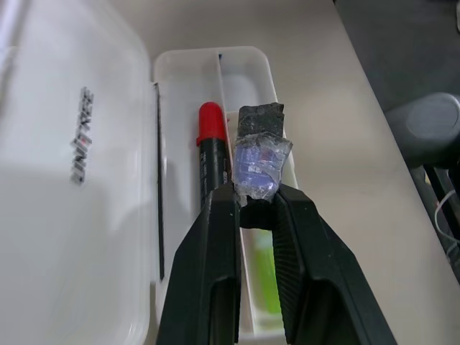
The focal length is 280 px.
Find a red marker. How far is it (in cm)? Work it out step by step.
Location: (212, 155)
Edges: (199, 153), (228, 151)
Span in the image = √((228 - 199)² + (153 - 151)²) = 29 px
True span ≈ 1.9 cm
Distance = focal length × true span / span in the image = 280 × 1.9 / 29 = 18.3 cm
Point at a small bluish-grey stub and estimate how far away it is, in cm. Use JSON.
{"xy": [257, 168], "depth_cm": 9.2}
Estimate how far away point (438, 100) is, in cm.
34.3
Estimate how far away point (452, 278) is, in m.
0.158
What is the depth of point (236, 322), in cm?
6.5
